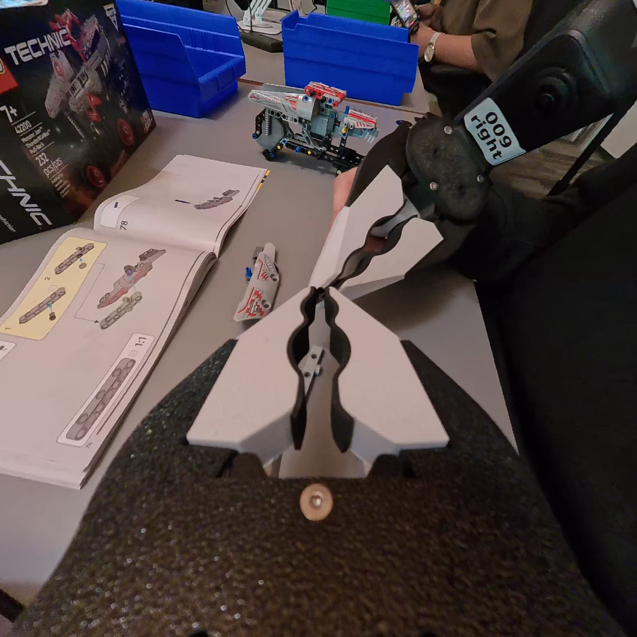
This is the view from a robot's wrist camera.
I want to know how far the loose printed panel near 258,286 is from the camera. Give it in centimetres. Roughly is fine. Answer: 23 centimetres
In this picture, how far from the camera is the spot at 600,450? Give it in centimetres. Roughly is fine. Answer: 16 centimetres
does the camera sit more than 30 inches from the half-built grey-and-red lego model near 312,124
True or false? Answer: false
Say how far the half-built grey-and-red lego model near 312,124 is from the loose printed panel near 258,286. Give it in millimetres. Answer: 285 millimetres
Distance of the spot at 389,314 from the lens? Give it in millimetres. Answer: 247 millimetres
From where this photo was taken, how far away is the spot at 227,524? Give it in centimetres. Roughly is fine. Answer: 5 centimetres
